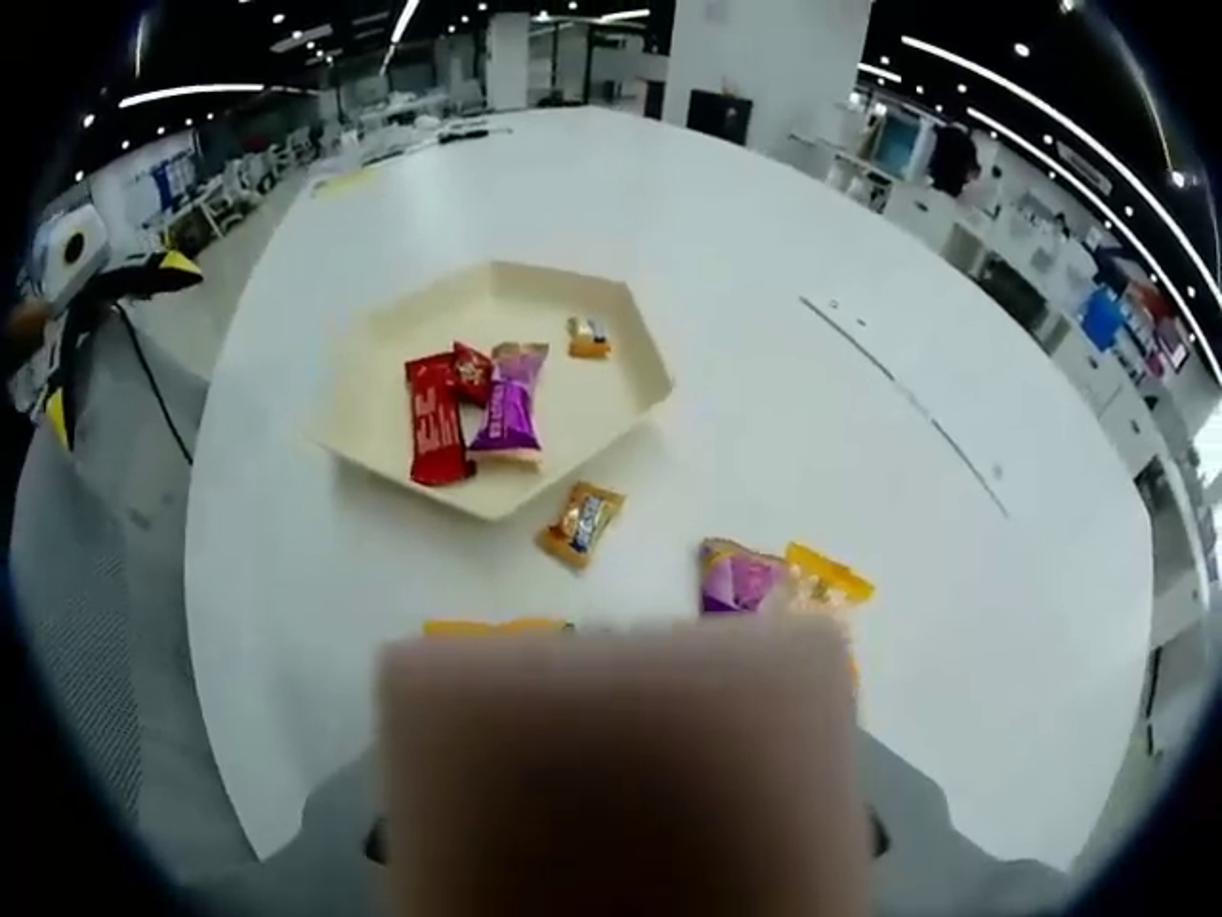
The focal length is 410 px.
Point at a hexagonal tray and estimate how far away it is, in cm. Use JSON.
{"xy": [489, 304], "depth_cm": 28.8}
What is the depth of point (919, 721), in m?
0.135
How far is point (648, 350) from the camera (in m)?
0.235
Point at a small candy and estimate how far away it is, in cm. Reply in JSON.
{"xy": [569, 539], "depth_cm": 18.5}
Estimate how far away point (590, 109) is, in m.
1.241
